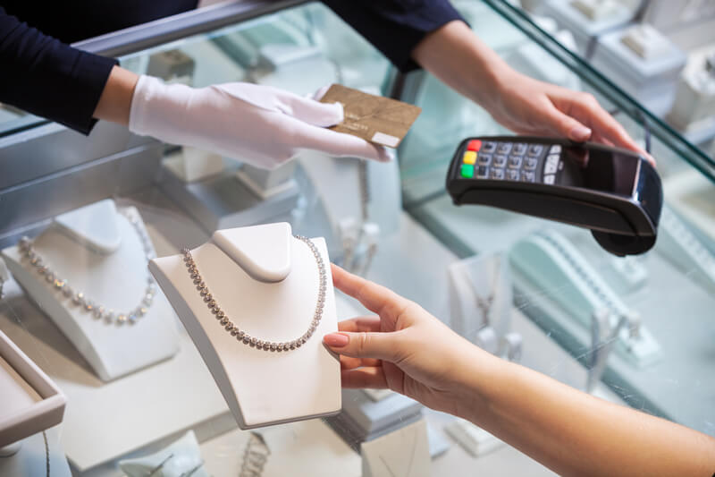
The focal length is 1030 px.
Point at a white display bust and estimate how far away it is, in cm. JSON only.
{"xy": [264, 312], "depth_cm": 71.5}
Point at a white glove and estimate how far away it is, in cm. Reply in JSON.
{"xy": [243, 121], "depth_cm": 85.9}
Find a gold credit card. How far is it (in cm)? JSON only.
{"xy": [372, 115], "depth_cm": 89.5}
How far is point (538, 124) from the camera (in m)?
1.019
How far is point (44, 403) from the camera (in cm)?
66.5
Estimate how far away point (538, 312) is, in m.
0.914
